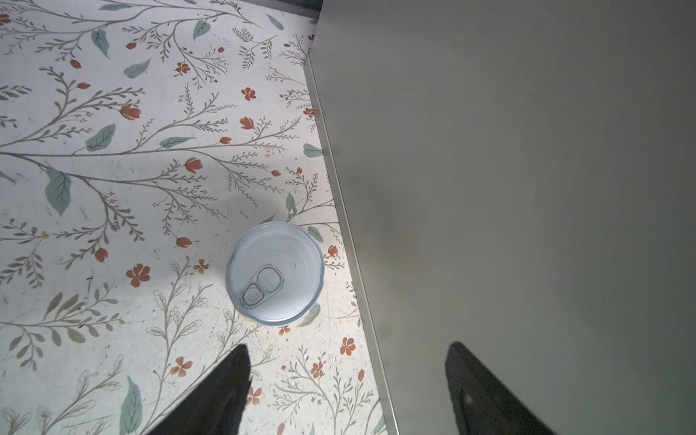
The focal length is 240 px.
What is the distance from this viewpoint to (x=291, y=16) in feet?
1.19

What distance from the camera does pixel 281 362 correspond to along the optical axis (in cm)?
22.5

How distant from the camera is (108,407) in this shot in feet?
0.58

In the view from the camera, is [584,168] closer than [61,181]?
Yes

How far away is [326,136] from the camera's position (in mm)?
299

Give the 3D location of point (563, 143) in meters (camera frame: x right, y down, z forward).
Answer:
(0.086, -0.028, 0.097)

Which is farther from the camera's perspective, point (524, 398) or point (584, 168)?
point (524, 398)

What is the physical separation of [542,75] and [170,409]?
303 millimetres

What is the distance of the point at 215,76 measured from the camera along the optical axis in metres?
0.28

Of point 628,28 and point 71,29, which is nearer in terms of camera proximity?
point 628,28

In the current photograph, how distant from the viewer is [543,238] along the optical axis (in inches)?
4.25

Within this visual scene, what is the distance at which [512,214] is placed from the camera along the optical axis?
0.388ft

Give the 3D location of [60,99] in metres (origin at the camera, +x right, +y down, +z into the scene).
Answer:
(-0.260, -0.100, 0.220)

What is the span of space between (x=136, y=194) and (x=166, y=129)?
6.9 cm

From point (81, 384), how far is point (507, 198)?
0.30 meters

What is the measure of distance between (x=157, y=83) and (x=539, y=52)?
1.078ft

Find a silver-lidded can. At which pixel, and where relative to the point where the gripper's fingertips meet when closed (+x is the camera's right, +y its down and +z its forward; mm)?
[274, 273], offset (-56, -11, 95)

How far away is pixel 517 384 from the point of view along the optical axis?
0.13 metres
